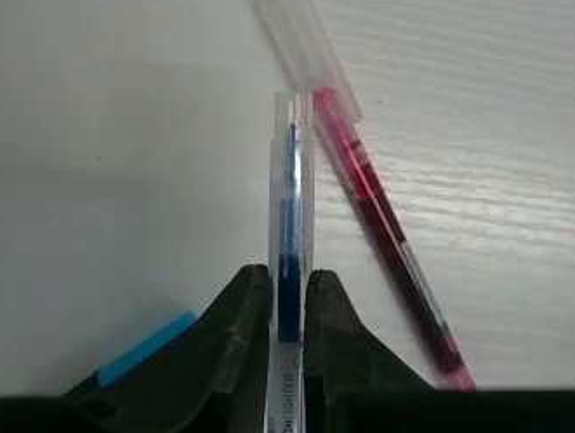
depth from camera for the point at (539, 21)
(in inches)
I'd estimate 8.2 in.
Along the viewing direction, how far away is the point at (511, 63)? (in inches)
Looks like 8.2 in.
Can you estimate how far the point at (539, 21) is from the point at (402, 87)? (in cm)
About 4.9 cm apart.
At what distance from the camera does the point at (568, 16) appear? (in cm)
20.8 cm.
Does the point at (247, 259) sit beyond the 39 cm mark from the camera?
nope
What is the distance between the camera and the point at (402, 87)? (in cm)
Approximately 20.5 cm.
